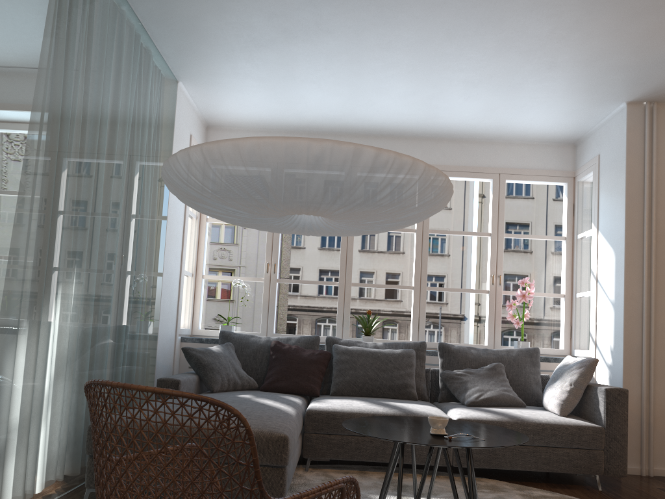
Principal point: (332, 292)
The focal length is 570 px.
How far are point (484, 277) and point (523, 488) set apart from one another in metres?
52.6

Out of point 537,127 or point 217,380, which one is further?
point 537,127

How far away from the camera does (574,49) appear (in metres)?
3.67

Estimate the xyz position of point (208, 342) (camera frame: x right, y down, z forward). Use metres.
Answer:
(-1.07, 0.43, 4.93)

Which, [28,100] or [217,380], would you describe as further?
[217,380]

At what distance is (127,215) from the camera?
3.58 meters

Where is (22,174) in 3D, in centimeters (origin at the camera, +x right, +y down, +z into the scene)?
(-130, -49, 240)

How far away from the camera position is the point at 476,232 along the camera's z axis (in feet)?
17.4

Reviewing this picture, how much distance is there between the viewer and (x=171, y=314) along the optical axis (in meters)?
4.62

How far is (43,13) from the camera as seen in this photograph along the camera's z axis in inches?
98.4

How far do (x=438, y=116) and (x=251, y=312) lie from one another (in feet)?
191

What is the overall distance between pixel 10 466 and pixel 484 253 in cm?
5469

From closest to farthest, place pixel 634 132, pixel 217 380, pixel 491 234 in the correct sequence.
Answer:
1. pixel 217 380
2. pixel 634 132
3. pixel 491 234

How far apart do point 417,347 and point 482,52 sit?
2.21 m

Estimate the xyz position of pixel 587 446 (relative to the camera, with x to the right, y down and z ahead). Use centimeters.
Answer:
(161, 97, 364)

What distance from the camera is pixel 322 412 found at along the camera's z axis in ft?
12.1

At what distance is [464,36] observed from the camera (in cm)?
358

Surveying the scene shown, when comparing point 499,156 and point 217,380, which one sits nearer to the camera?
point 217,380

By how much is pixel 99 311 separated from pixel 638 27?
354cm

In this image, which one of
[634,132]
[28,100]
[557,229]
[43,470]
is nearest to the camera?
[28,100]

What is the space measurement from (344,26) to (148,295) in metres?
2.21

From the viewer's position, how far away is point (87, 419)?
3.15 meters

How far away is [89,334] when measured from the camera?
312 cm
